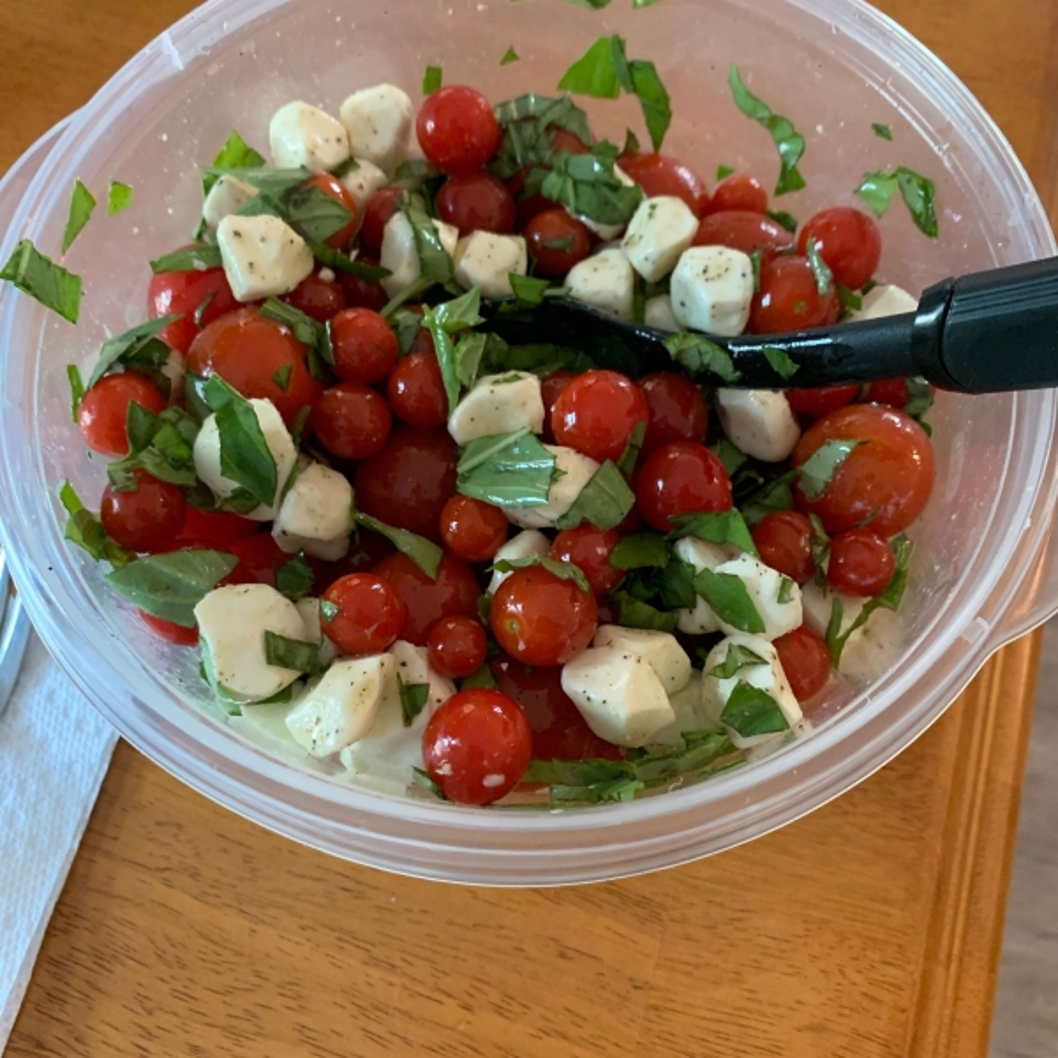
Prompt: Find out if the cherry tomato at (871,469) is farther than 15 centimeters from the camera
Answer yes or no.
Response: yes

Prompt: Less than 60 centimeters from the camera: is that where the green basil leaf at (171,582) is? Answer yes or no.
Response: yes

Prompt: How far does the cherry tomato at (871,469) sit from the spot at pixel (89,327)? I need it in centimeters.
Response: approximately 18.8 centimeters

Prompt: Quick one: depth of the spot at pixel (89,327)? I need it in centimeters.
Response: approximately 37.1 centimeters

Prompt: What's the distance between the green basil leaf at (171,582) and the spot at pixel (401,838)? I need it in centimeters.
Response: approximately 7.4 centimeters

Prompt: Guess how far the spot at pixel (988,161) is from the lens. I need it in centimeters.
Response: approximately 36.2 centimeters

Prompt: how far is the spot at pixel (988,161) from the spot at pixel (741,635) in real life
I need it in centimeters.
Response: approximately 13.1 centimeters

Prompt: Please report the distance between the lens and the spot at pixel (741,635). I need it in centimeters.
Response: approximately 32.9 centimeters

